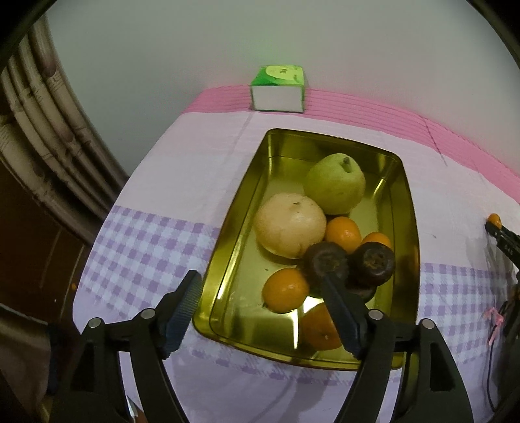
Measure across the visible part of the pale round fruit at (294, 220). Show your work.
True size ≈ 6.1 cm
Edge pixels: (262, 246), (316, 203)
Size in the image = sqrt((316 - 262)^2 + (246 - 203)^2) = 69 px
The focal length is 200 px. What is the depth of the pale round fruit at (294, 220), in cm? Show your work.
Depth = focal length * true size / size in the image = 200 * 6.1 / 69 = 17.7 cm
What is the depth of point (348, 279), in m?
0.145
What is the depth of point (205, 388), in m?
0.134
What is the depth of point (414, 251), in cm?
13.9
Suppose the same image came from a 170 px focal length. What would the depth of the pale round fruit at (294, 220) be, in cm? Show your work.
Depth = focal length * true size / size in the image = 170 * 6.1 / 69 = 15.0 cm
